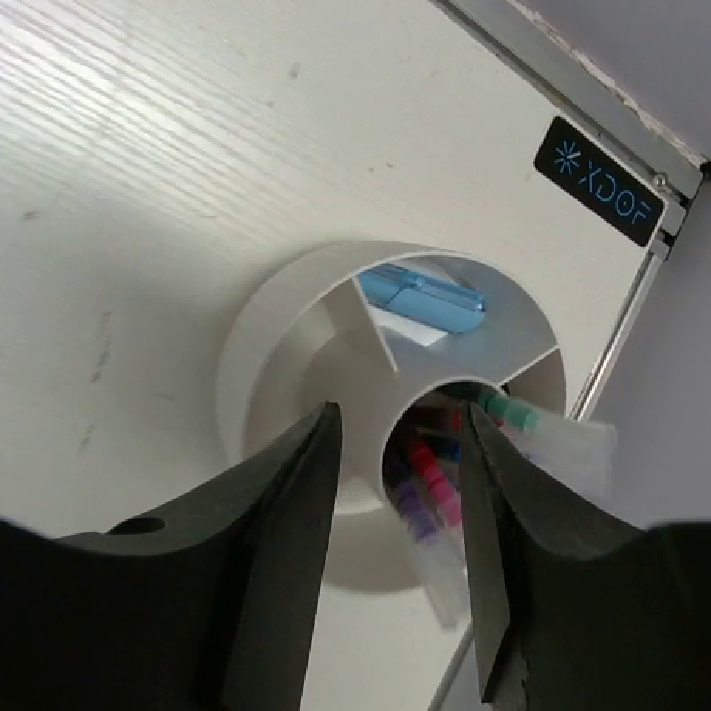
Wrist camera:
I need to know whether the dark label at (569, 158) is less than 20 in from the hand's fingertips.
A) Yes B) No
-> A)
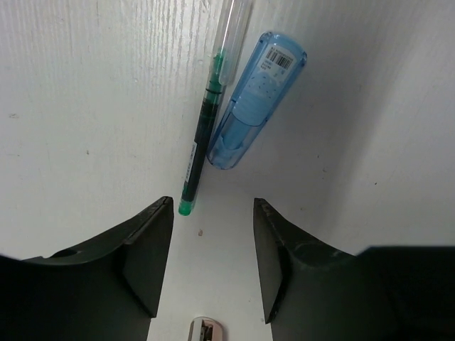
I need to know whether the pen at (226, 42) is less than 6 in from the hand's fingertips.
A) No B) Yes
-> B)
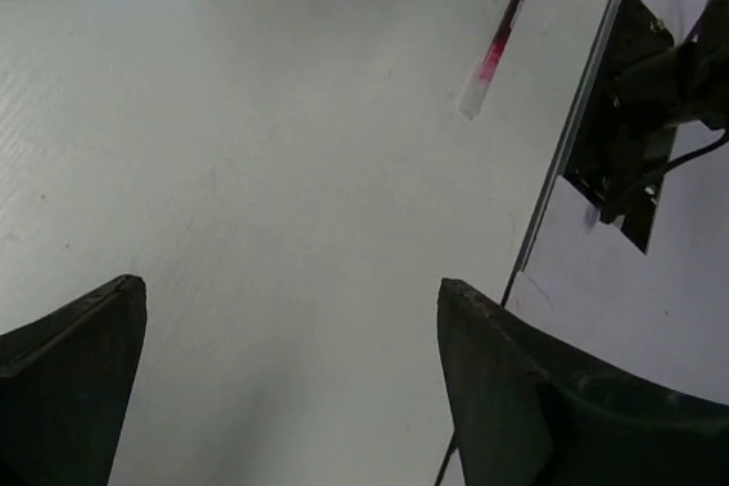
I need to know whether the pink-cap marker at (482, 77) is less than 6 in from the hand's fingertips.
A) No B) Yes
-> A)
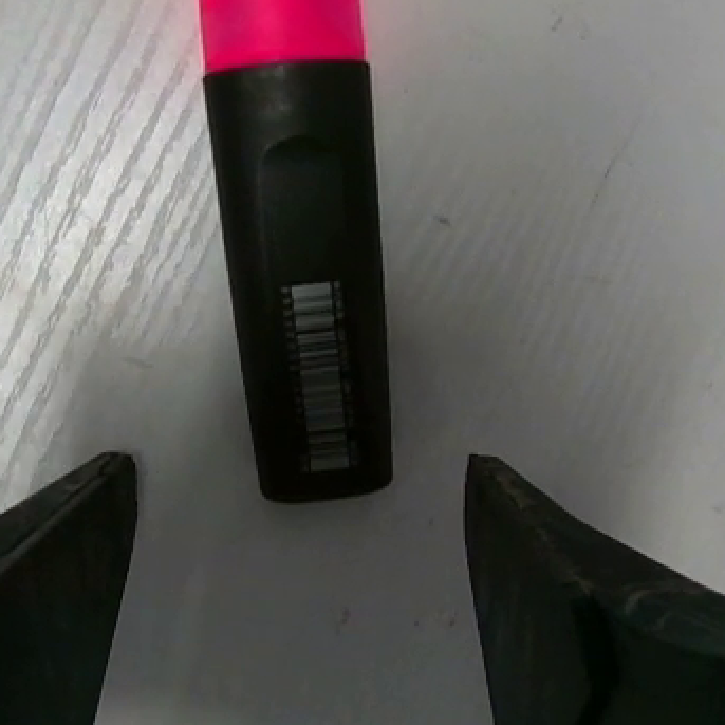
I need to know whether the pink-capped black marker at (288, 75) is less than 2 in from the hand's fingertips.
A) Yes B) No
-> B)
